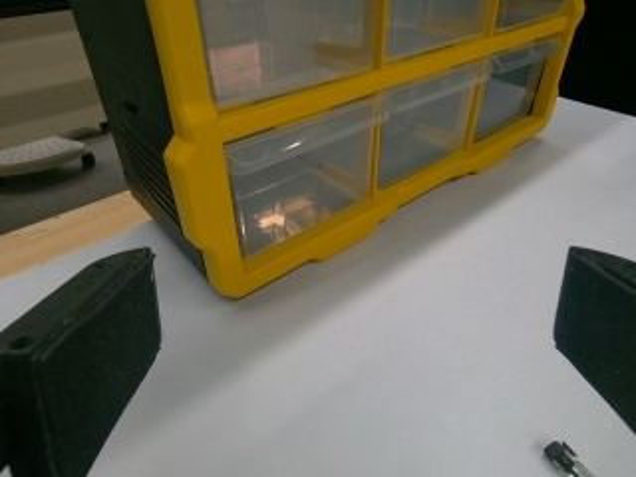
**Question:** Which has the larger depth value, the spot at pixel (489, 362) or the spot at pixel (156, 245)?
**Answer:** the spot at pixel (156, 245)

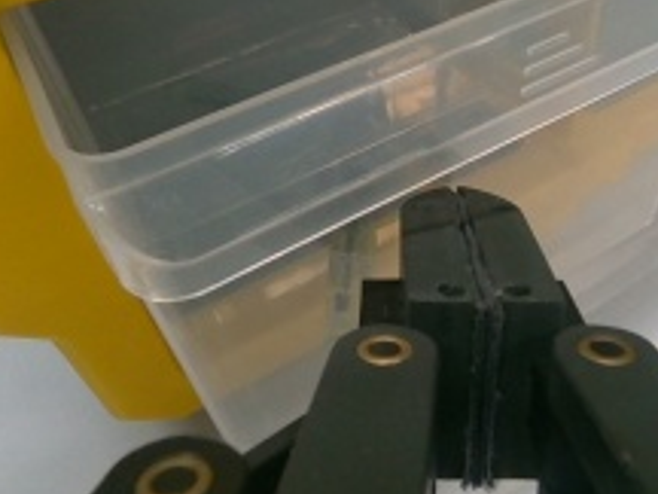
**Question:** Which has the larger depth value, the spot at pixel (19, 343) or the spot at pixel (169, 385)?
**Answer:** the spot at pixel (19, 343)

